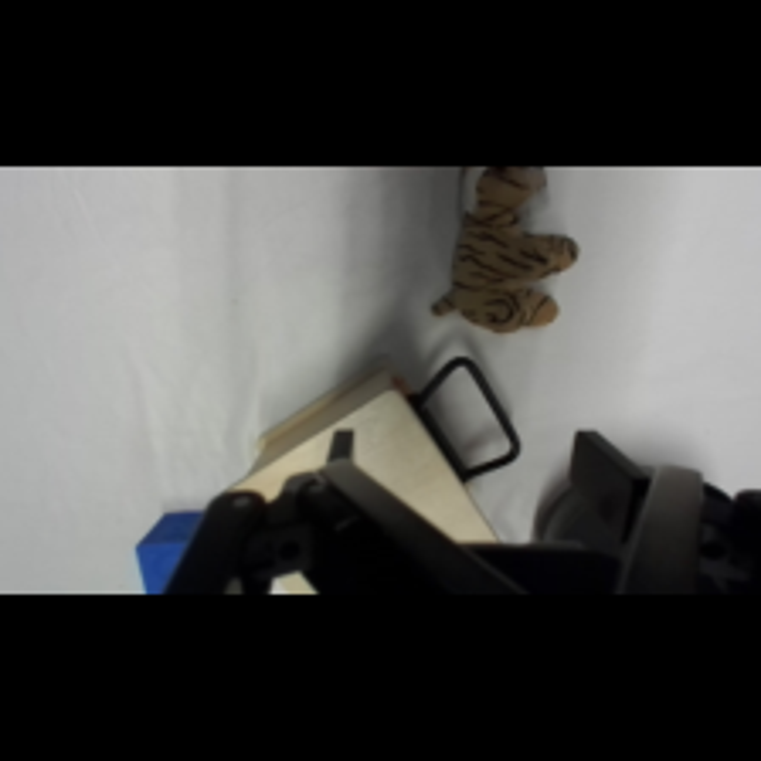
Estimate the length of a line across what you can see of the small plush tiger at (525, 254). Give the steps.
True span: about 8.5 cm
Edges: (464, 232), (566, 270)
Apparent span = sqrt((566 - 464)^2 + (270 - 232)^2) = 109 px
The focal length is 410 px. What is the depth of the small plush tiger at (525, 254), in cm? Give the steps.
Distance from the camera = focal length * true span / apparent span = 410 * 8.5 / 109 = 32.0 cm
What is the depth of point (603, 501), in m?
0.13
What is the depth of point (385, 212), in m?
0.35
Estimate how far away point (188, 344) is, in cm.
37.6
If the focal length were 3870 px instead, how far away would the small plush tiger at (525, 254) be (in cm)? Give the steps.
Distance from the camera = focal length * true span / apparent span = 3870 * 8.5 / 109 = 301.8 cm
